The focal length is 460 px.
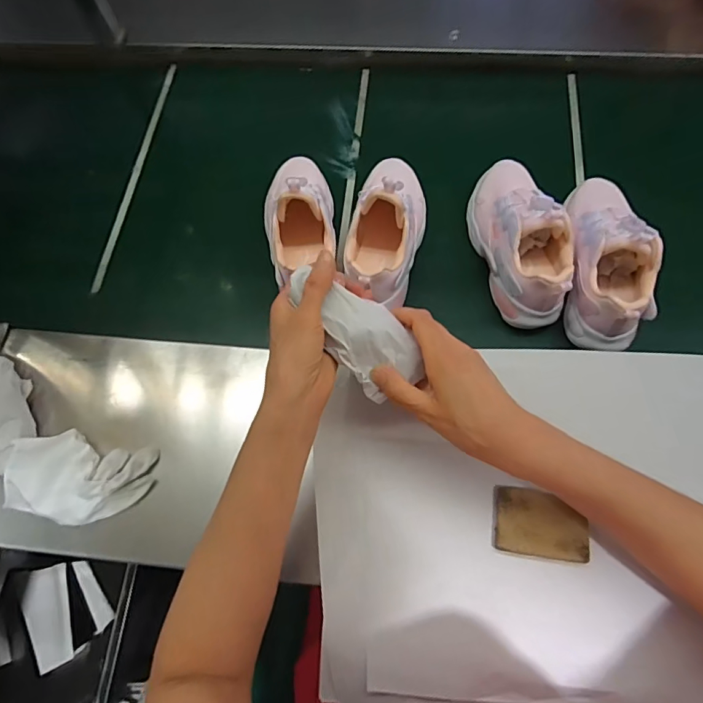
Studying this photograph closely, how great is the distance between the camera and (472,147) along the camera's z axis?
686mm

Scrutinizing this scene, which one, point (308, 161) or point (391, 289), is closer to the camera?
point (391, 289)

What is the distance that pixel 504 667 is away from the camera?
1.153 ft

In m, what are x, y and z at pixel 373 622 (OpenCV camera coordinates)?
(0.018, 0.217, 0.371)

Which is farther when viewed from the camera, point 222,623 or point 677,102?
point 677,102

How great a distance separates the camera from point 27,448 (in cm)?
46.7

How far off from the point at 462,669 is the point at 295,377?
0.258 m

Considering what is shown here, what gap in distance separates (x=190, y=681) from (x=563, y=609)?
286 millimetres

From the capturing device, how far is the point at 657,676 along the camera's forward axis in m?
0.354

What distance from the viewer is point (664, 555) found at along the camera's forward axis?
0.310m

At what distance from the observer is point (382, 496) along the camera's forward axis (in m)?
0.404

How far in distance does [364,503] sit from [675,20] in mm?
910

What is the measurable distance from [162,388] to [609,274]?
0.706m

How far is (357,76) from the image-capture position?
713mm

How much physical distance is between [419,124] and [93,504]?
2.131 feet

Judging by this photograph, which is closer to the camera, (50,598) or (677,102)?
(677,102)

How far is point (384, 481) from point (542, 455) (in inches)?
5.50

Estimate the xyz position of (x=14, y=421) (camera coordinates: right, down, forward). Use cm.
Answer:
(-35.4, 7.4, 48.7)

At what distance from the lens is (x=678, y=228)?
0.728 m

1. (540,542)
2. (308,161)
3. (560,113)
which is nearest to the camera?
(540,542)

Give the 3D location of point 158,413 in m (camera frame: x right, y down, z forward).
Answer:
(-0.335, 0.108, 0.805)

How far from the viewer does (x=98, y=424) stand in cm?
72.0

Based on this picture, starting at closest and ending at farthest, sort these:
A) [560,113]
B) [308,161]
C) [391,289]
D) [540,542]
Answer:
[540,542], [391,289], [308,161], [560,113]
